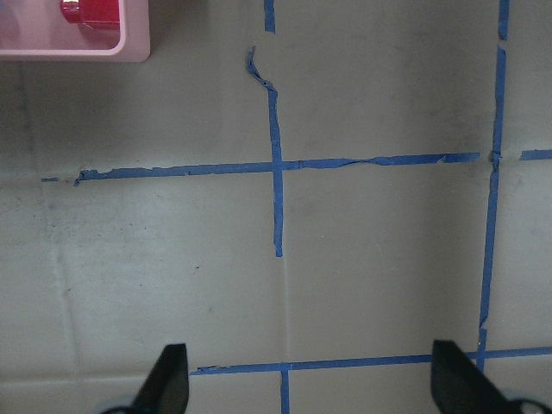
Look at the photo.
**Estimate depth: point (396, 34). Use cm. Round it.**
41 centimeters

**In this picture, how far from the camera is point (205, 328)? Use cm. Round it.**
47 centimeters

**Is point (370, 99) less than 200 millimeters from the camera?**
no

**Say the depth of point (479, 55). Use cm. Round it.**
41 centimeters

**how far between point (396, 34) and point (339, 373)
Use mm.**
387 millimeters

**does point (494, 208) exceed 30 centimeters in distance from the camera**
yes

